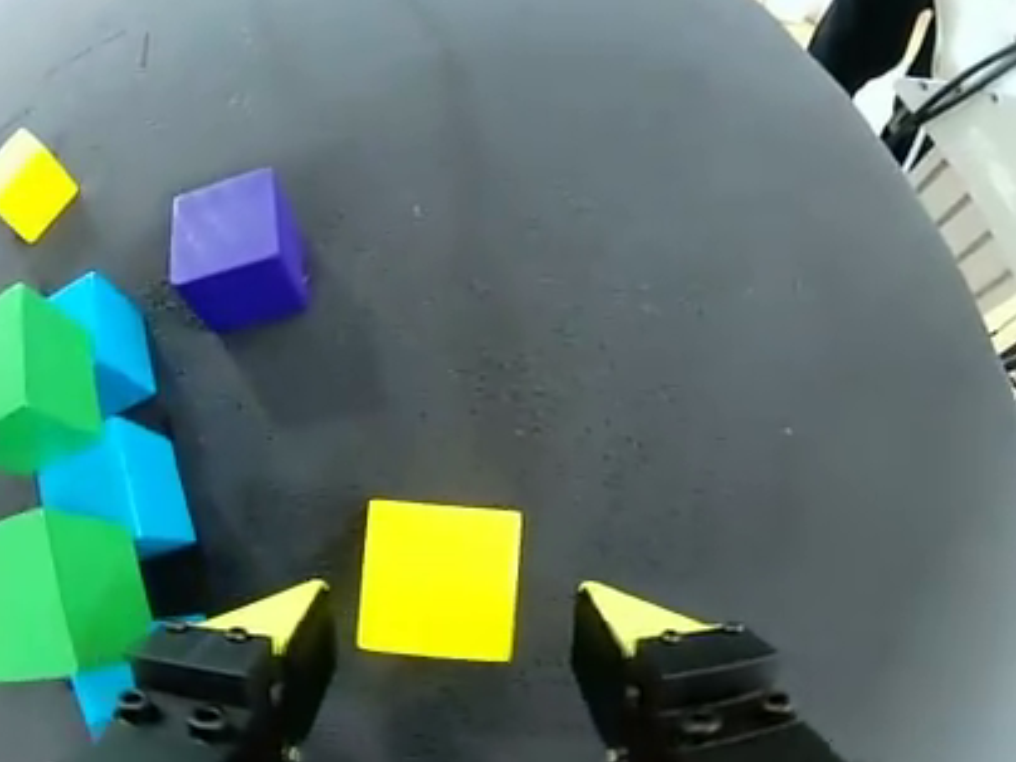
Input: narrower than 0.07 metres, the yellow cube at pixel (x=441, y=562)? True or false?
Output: True
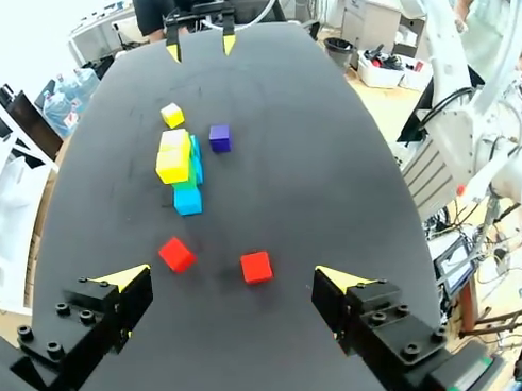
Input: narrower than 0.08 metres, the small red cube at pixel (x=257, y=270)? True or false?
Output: True
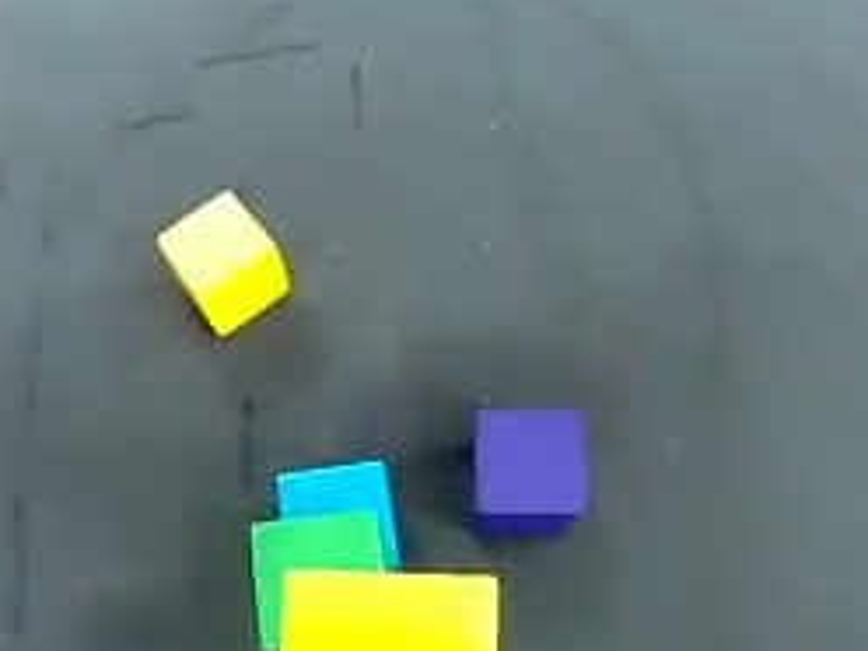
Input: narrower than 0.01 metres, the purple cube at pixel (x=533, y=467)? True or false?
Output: False
